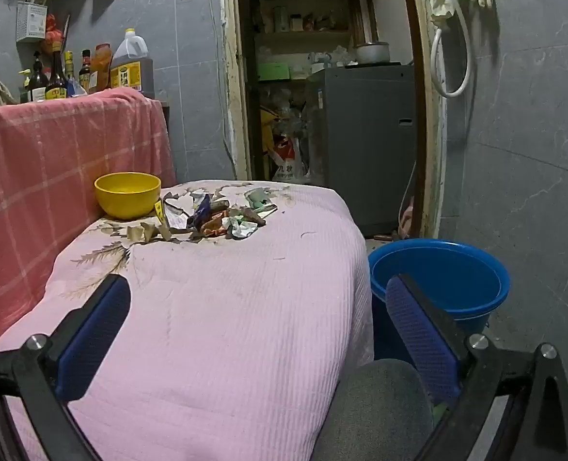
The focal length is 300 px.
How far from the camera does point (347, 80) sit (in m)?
1.192

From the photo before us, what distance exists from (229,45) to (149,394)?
3.174 ft

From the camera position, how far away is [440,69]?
2.733 ft

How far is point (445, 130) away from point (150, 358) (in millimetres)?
1091

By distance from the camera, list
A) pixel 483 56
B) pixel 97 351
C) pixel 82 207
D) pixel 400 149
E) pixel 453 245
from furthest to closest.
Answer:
1. pixel 400 149
2. pixel 483 56
3. pixel 453 245
4. pixel 82 207
5. pixel 97 351

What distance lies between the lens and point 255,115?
1.682 meters

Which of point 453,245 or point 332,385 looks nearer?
point 332,385

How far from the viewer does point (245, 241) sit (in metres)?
0.416

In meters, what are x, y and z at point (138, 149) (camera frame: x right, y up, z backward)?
(-0.365, 0.198, -0.668)

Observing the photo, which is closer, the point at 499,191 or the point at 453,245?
the point at 453,245

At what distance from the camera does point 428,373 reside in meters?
0.078

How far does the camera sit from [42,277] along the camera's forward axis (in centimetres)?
35.5

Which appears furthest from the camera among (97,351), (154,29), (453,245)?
(154,29)

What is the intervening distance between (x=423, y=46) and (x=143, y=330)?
3.791ft

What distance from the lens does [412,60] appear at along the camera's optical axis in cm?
124.6

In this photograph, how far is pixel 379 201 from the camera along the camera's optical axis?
1.424m

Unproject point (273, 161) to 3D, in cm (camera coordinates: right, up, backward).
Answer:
(-6.8, 44.4, -189.9)

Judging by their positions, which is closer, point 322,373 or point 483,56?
point 322,373

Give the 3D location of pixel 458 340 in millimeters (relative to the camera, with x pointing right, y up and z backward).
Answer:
(50, -33, -70)

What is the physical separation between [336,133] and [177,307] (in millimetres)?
1172

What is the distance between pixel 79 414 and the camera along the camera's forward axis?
15.8 cm

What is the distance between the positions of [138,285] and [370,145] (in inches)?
48.61

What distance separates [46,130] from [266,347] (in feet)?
1.474
